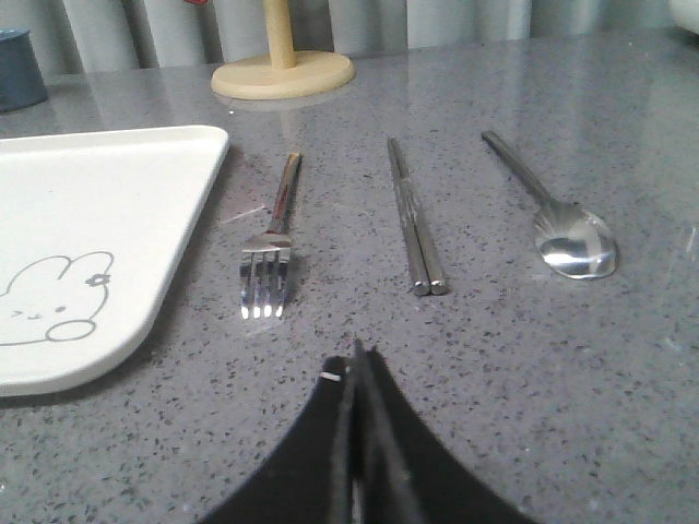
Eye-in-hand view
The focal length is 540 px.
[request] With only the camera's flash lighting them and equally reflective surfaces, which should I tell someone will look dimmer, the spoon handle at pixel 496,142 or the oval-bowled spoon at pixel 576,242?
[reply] The spoon handle
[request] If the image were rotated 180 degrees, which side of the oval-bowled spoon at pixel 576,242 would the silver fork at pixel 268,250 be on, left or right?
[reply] Right
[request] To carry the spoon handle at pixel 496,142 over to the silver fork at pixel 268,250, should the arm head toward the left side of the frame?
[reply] Yes
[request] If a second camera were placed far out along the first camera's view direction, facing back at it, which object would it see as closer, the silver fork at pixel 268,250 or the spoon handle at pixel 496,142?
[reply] The spoon handle
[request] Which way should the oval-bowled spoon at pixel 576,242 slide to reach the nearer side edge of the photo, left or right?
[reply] Right
